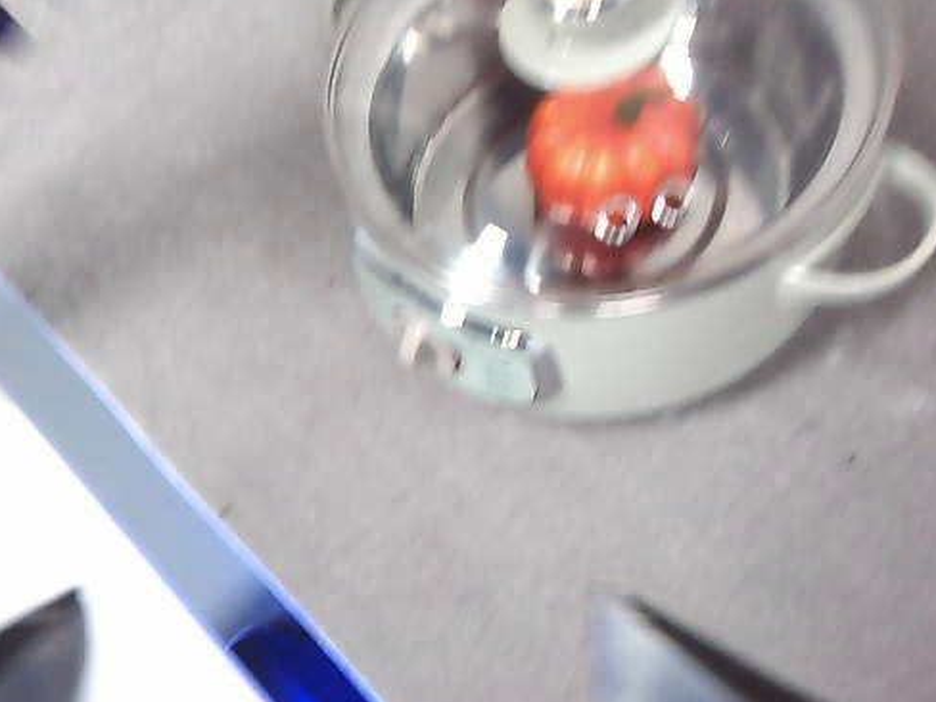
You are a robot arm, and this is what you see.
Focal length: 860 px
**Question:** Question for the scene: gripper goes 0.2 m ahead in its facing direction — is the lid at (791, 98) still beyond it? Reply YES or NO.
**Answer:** YES

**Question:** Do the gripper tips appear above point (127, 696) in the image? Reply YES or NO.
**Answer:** YES

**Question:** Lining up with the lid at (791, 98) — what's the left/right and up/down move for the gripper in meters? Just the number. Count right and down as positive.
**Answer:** (+0.214, -0.074)

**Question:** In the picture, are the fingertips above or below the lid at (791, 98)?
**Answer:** below

